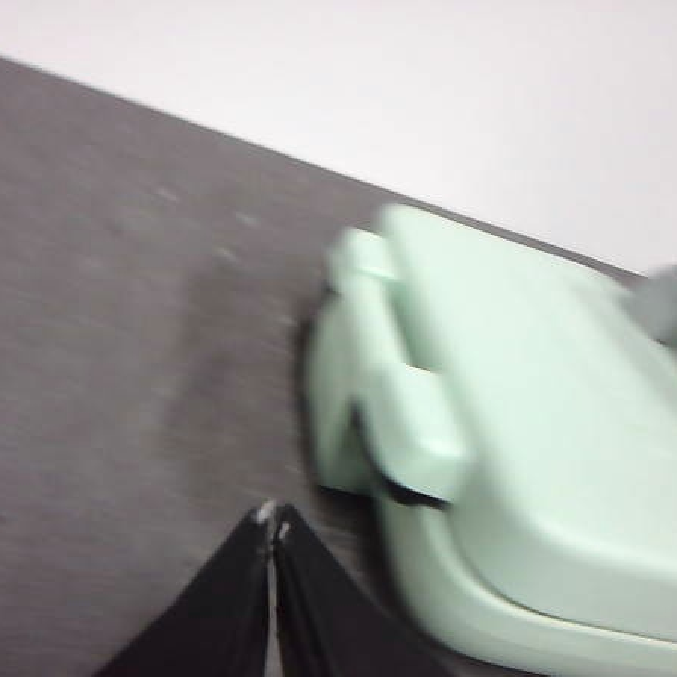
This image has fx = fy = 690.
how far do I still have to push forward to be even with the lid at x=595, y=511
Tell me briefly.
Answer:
8.0 cm along the approach axis.
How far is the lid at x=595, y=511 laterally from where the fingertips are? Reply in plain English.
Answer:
10.0 cm to the right to line up with the lid at x=595, y=511.
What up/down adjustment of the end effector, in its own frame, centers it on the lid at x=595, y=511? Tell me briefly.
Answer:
It's 4.7 cm down.
